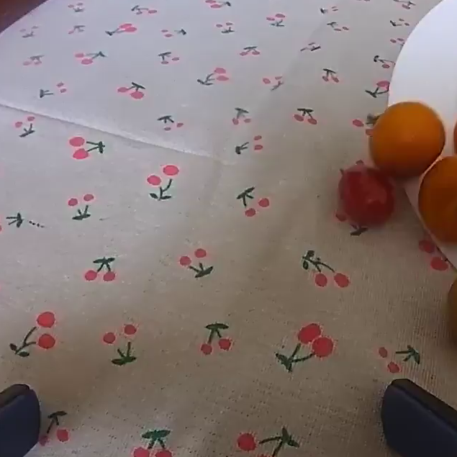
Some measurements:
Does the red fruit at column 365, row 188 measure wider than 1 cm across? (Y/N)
Y

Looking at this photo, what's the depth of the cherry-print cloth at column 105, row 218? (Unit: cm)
Approximately 20.0 cm

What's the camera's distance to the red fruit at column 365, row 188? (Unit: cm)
Approximately 19.2 cm

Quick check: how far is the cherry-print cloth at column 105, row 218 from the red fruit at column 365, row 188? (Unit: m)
Approximately 0.097 m

